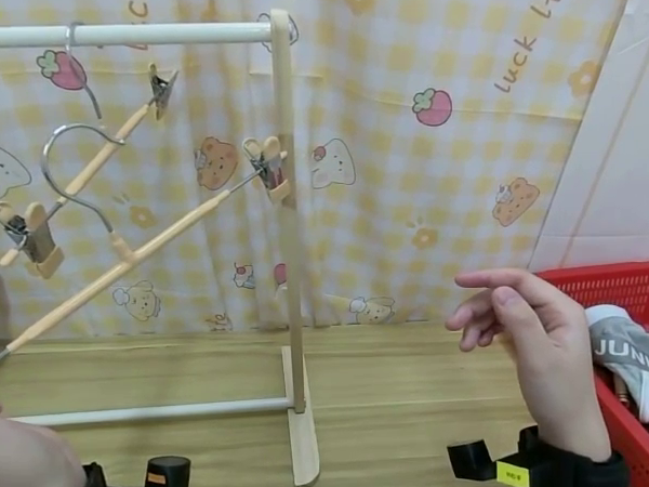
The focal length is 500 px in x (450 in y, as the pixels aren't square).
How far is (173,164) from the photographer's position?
55.1cm

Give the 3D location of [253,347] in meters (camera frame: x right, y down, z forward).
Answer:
(-0.099, 0.163, 0.694)

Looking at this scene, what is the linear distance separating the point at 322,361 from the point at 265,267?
0.160 metres

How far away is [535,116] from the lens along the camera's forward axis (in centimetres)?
59.7

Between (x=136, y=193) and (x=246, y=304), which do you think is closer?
(x=136, y=193)

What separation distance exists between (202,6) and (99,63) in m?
0.117

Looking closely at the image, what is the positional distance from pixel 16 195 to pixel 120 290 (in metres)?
0.182

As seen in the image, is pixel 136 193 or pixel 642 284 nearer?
pixel 136 193

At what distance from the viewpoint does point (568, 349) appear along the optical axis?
12.27 inches

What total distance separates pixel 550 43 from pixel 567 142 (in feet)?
0.415

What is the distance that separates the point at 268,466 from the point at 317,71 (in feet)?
1.558

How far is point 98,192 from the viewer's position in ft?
1.947

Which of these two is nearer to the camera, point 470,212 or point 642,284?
point 470,212

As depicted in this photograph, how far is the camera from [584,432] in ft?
1.004

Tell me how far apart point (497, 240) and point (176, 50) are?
45.2 cm

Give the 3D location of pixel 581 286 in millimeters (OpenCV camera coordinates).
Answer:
(352, 66, 697)

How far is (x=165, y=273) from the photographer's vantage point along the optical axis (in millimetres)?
647

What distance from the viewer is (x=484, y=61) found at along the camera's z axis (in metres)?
0.544

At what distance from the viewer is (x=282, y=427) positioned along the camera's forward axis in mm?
554

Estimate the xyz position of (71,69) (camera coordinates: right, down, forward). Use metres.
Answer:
(-0.253, -0.191, 0.519)

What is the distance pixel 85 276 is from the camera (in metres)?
0.650
